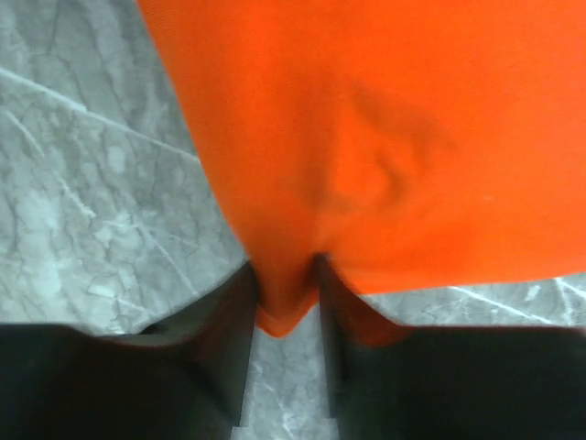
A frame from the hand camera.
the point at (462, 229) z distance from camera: 14.2 cm
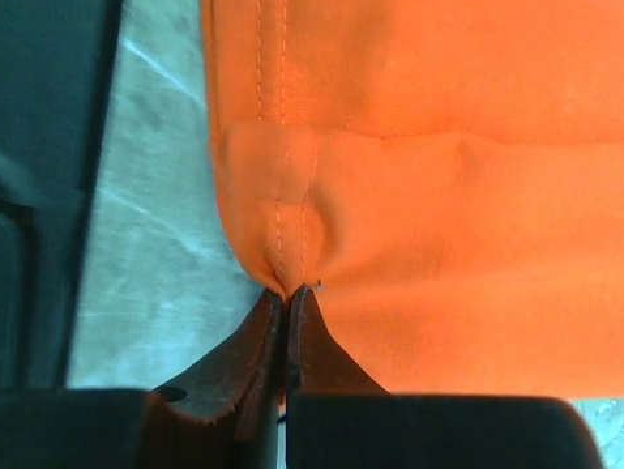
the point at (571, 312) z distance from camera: 15.7 cm
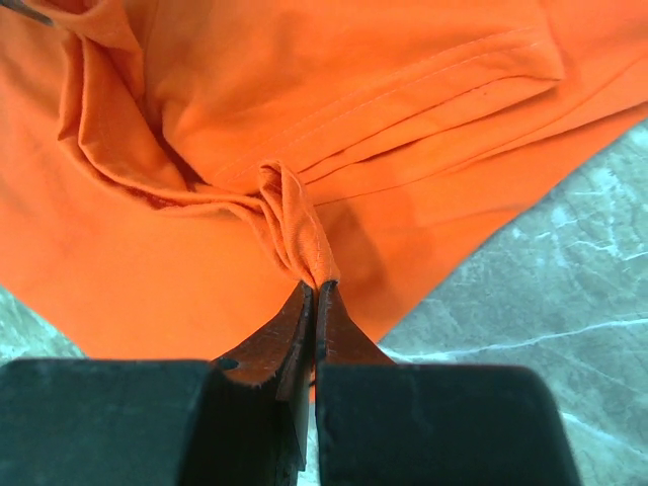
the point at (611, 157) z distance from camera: 16.5 cm
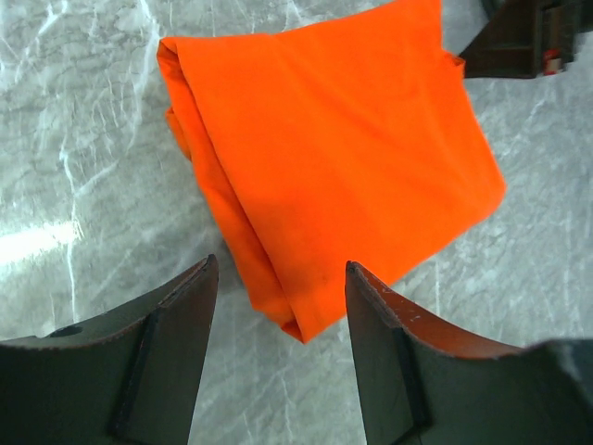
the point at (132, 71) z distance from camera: 22.5 cm
